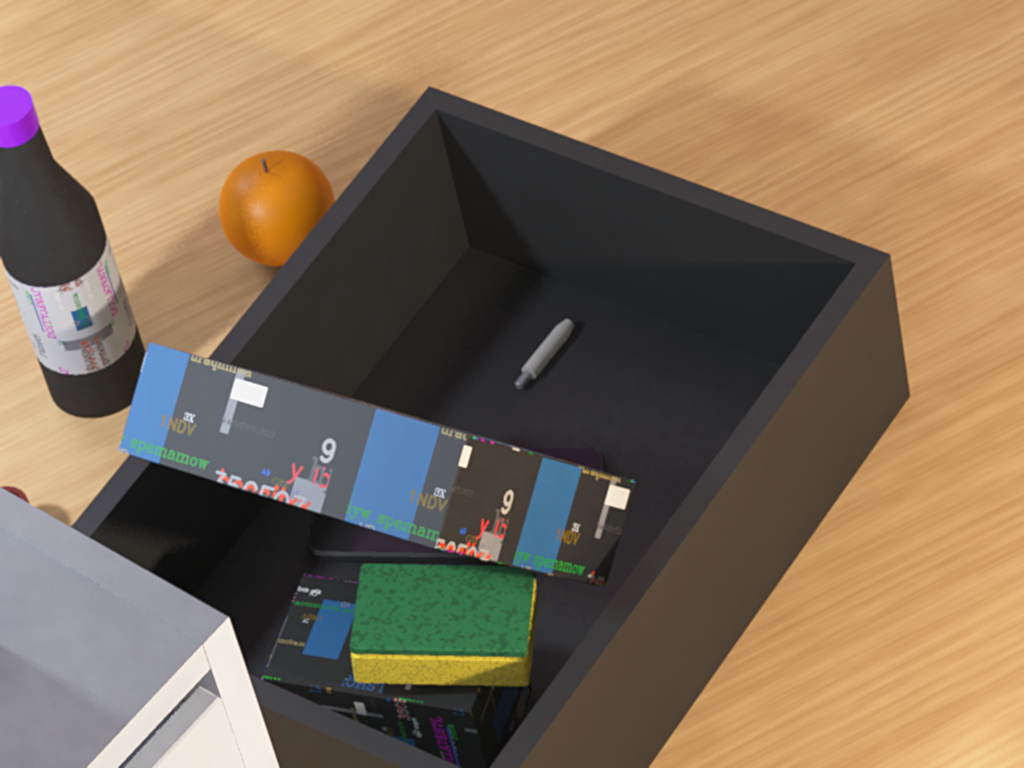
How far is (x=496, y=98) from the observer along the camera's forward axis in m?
2.776

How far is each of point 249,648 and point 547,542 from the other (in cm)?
25.1

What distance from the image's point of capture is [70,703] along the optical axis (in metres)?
1.881

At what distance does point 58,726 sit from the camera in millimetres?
1875

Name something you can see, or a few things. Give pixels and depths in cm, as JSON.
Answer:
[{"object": "sponge", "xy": [444, 625], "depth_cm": 238.2}, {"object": "box", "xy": [377, 467], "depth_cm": 229.3}]

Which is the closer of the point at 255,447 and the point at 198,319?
the point at 255,447

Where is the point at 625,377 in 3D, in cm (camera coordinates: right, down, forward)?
(6.4, -0.4, 261.6)

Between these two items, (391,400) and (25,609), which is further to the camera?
(391,400)

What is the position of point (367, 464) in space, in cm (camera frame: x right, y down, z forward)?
(-7.1, 4.0, 229.6)

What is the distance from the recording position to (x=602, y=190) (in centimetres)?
257.6

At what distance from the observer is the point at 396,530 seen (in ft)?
7.485

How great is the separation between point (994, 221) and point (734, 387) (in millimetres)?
186

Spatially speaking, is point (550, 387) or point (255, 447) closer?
point (255, 447)

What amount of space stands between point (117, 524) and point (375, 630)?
17.2cm

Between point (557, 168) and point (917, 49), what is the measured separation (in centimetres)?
28.0

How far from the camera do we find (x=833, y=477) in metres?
2.525

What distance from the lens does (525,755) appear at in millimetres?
2314

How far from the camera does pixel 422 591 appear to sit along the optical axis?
7.873 ft
